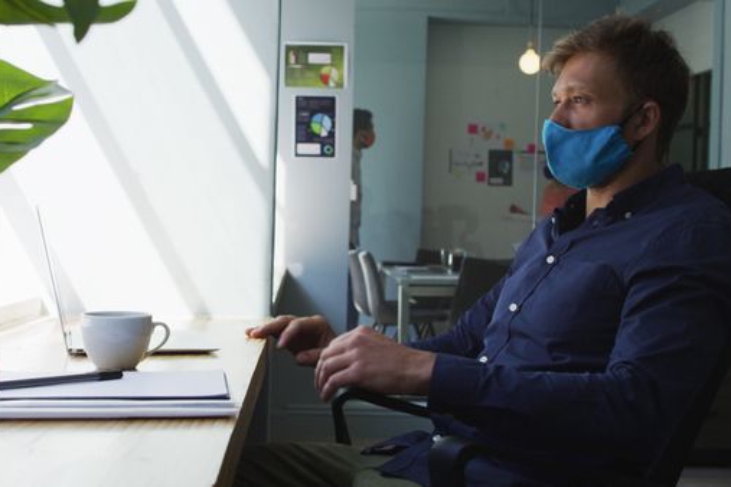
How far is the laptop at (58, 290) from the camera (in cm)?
157.6
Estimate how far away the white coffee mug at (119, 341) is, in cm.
128.3
